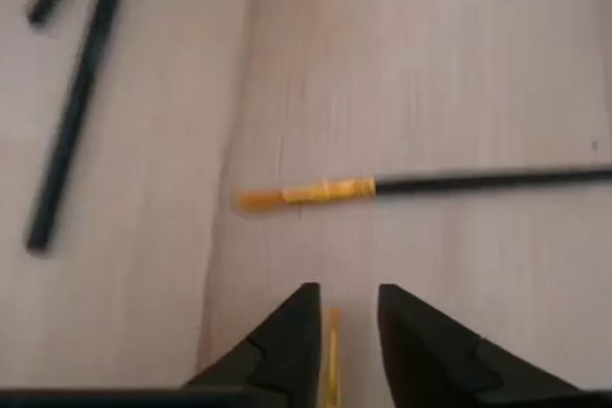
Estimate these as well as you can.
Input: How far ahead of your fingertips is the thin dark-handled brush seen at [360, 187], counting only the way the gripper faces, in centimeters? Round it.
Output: Approx. 3 centimeters.
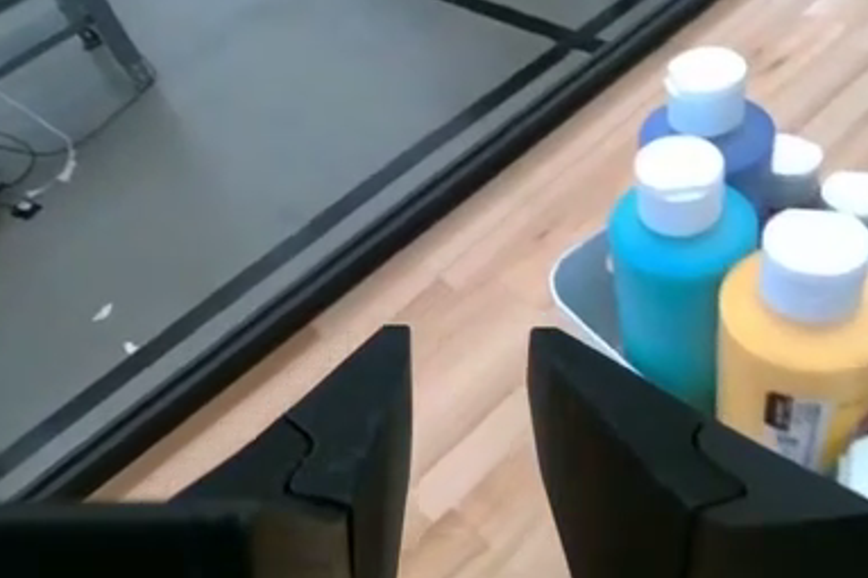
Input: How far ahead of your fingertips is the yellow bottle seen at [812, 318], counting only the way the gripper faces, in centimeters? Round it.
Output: Approx. 9 centimeters.
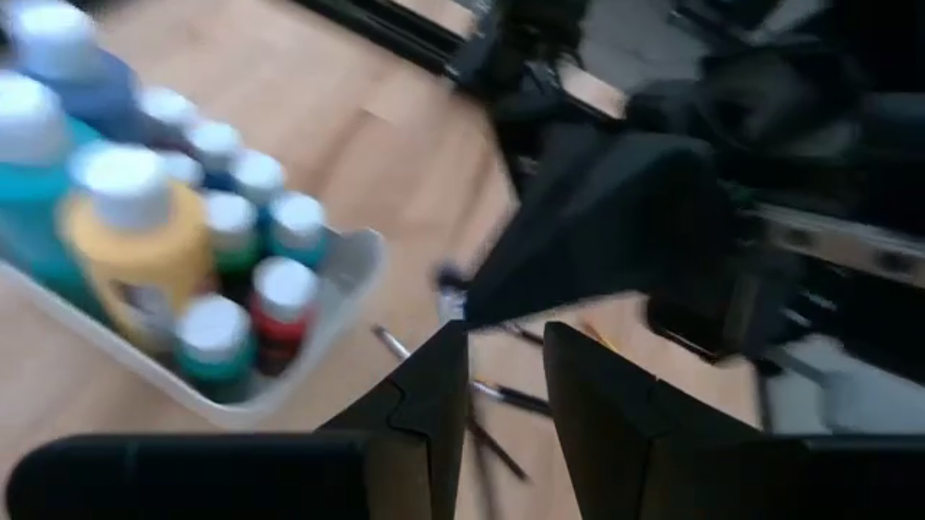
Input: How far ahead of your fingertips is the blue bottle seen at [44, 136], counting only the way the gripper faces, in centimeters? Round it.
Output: Approx. 9 centimeters.
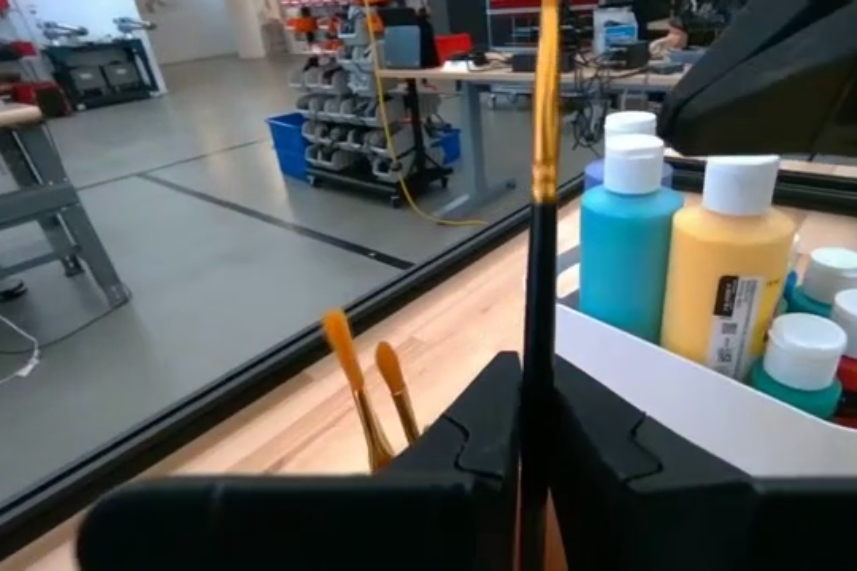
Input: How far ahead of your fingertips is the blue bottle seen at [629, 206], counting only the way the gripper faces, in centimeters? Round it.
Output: Approx. 14 centimeters.
